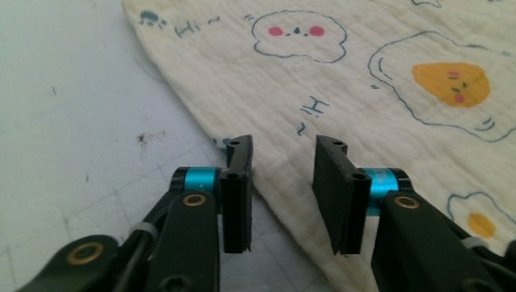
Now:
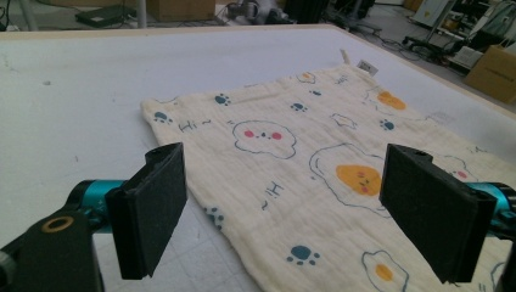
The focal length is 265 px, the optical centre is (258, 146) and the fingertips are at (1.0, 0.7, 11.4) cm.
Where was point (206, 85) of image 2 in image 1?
out of view
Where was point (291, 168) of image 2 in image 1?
[340, 75]
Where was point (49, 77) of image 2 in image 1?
out of view
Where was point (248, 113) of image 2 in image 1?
[275, 1]
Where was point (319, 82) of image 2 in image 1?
out of view
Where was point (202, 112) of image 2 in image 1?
[208, 6]
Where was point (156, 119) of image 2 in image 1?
[142, 21]
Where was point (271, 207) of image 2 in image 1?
[312, 130]
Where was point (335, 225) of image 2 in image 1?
[412, 152]
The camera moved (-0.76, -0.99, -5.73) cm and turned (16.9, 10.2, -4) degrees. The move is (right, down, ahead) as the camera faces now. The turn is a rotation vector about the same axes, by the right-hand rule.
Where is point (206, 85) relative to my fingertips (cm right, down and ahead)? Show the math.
Match in image 1: out of view, so can't triangulate
Estimated depth ≈ 27.6 cm
Right of the camera = (x - centre x) × depth / focal length = (206 - 258) × 27.6 / 265 = -5.4 cm
Down from the camera = (y - centre y) × depth / focal length = (85 - 146) × 27.6 / 265 = -6.4 cm
From the fingertips = (right, down, depth) - fingertips = (-5.4, -6.4, 27.6) - (1.0, 0.7, 11.4) = (-6.4, -7.1, 16.2) cm
Is that point where the fingertips would close? no
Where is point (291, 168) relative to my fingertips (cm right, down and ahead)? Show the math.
Match in image 1: (340, 75)
Lens distortion: small
Corrected for the turn = (340, 75) rotated by (-16.9, -10.2, 4) degrees = (290, 160)
Shift in y = 160 - 168 = -8 px, too small to triangulate
Estimated depth ≈ 20.7 cm
Right of the camera = (x - centre x) × depth / focal length = (291 - 258) × 20.7 / 265 = 2.6 cm
Down from the camera = (y - centre y) × depth / focal length = (168 - 146) × 20.7 / 265 = 1.7 cm
From the fingertips = (right, down, depth) - fingertips = (2.6, 1.7, 20.7) - (1.0, 0.7, 11.4) = (1.6, 1.0, 9.3) cm
Is that point where the fingertips would close? no
